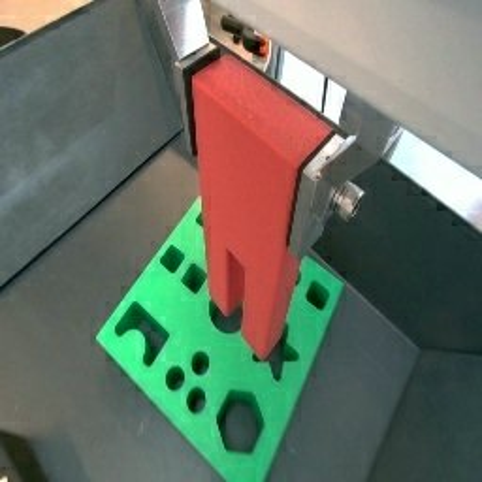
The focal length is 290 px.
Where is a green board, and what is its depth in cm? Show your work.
Location: (194, 364)
Edges: (126, 294), (300, 387)
Apparent span = √((300 − 126)² + (387 − 294)²) = 197 px
Physical span ≈ 23.5 cm
Depth = focal length × physical span / apparent span = 290 × 23.5 / 197 = 34.6 cm
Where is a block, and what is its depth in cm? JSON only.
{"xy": [253, 140], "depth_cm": 12.0}
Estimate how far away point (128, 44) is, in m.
0.528
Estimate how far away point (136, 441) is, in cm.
35.8
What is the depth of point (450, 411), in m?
0.337
